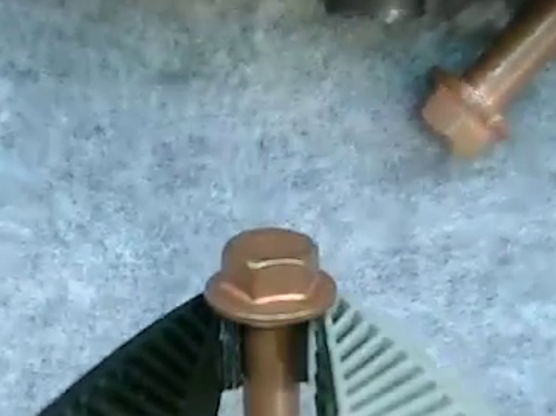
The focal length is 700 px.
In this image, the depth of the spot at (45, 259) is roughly 14.6 cm.
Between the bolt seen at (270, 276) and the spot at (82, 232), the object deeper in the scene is the spot at (82, 232).
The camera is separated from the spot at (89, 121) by 13.4 cm.
